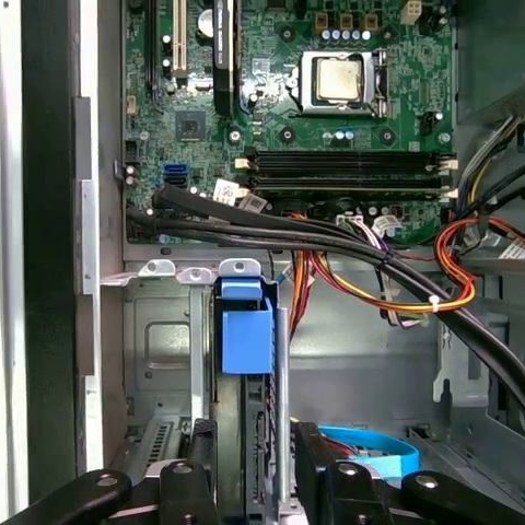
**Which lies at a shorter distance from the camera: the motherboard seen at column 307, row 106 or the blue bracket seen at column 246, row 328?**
The blue bracket.

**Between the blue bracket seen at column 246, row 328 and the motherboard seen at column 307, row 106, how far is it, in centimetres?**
20.3 centimetres.

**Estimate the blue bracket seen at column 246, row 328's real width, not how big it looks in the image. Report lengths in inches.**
0.8 inches.

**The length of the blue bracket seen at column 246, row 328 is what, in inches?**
1.6 inches.

